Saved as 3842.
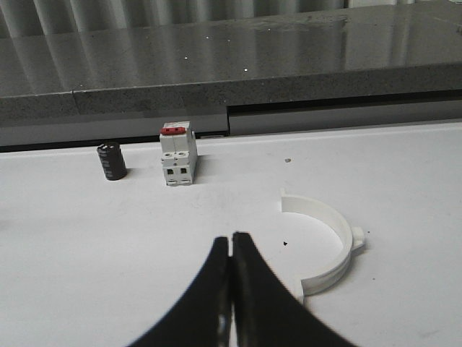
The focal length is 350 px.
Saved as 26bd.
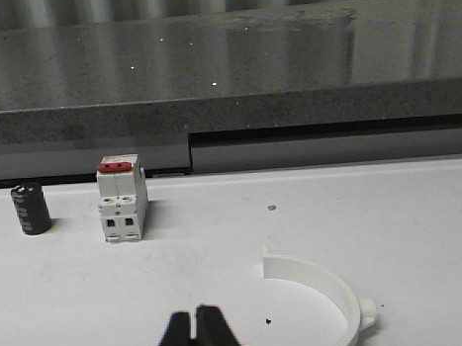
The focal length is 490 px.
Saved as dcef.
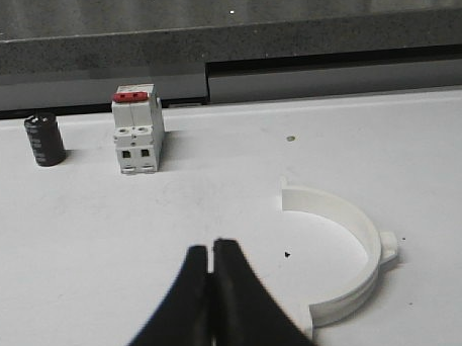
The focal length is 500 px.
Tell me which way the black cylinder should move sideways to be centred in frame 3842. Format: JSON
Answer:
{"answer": "right"}
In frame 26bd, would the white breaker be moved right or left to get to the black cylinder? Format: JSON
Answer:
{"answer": "left"}
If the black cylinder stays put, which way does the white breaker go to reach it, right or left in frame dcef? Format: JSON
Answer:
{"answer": "left"}
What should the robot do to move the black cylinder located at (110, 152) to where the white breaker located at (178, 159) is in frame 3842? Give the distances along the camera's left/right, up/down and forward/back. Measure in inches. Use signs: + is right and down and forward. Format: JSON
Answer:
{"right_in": 3.7, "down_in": 0.4, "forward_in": -1.0}
